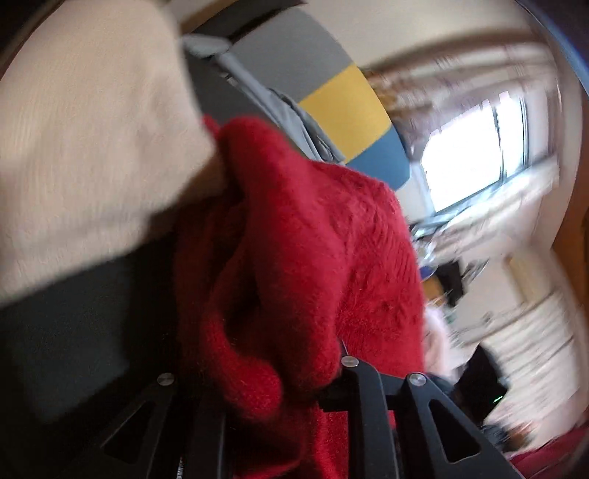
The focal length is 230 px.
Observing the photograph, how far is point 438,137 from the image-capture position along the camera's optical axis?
120.3 centimetres

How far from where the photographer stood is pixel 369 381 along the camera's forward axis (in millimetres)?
70

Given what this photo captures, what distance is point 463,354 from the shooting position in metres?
2.26

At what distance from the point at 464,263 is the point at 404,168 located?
5.891 ft

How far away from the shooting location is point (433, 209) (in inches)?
67.65

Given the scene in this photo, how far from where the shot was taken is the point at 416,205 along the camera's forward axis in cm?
164.8

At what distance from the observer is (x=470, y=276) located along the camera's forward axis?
5.804 feet

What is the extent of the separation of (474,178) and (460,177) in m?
0.18

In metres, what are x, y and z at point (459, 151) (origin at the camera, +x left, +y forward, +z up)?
(-1.341, 1.267, 0.835)

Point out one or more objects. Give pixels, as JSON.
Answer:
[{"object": "cream folded garment", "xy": [85, 140]}]

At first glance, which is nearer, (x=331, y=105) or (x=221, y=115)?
(x=221, y=115)

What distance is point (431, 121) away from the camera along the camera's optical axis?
862 millimetres

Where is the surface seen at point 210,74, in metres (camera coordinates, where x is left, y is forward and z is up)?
(0.112, 0.227, 0.256)

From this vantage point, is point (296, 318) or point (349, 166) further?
point (349, 166)

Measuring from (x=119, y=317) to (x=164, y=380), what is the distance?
0.096 ft

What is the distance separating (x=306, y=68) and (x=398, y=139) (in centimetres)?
61.6

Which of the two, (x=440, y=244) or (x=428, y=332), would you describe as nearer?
(x=428, y=332)

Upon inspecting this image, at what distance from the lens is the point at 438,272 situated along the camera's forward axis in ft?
7.84
